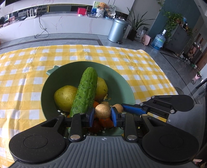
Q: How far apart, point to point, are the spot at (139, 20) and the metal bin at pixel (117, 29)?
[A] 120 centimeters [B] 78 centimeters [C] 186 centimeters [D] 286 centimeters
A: [B]
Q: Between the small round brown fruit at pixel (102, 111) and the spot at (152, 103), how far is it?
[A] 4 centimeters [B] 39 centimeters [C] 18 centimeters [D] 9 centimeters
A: [D]
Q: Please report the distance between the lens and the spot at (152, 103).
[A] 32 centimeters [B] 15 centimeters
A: [B]
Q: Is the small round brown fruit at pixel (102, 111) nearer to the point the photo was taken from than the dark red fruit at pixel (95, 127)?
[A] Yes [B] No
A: [A]
